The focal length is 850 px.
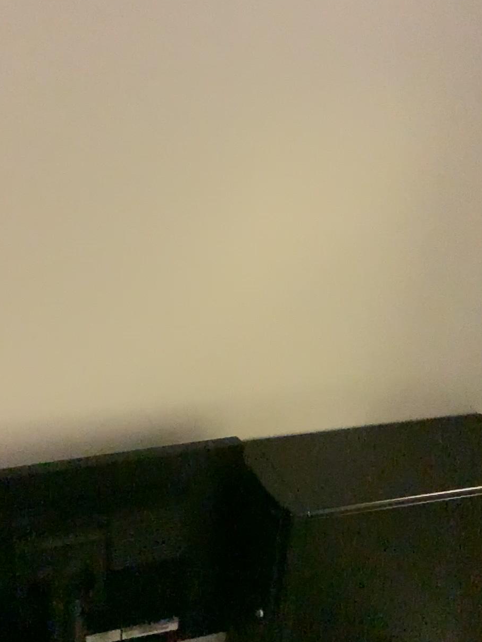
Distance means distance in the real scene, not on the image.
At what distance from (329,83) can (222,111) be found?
6.2 inches

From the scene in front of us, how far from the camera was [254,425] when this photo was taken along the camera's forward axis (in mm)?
1342

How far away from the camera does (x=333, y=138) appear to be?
120 centimetres

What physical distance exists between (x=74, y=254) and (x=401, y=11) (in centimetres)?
55

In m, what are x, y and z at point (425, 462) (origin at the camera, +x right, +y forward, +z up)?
(0.31, 1.43, -0.24)

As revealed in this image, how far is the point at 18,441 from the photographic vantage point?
1213 millimetres

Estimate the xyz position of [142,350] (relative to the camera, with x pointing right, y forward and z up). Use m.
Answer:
(-0.14, 1.22, -0.04)

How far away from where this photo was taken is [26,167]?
1073 millimetres

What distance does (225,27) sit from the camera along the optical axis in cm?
109

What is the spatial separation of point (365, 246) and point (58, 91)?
0.50 metres

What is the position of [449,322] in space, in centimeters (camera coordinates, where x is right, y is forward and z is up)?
(34, 140, 0)

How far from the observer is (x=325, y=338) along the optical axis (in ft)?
4.34

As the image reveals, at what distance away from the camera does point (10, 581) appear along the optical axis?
45.3 inches

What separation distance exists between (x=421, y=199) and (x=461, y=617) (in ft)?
2.48

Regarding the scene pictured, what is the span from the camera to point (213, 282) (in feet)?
4.02

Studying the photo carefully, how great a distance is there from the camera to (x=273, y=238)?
1.23 metres
